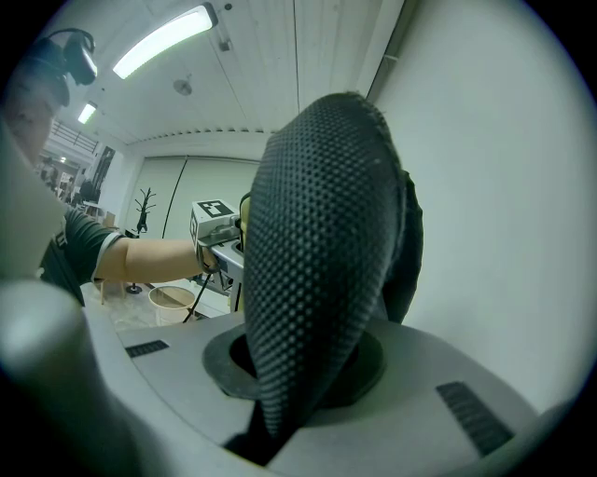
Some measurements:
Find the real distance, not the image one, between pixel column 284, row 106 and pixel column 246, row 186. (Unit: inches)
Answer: roughly 50.2 in
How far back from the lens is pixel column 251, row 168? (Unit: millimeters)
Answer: About 2021 mm from the camera.
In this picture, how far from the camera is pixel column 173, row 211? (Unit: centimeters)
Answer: Around 207.5 cm.
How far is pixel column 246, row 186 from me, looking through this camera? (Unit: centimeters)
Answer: Pixel column 246, row 186 sits about 197.5 cm away.
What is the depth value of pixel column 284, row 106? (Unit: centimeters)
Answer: 151.1 cm from the camera.
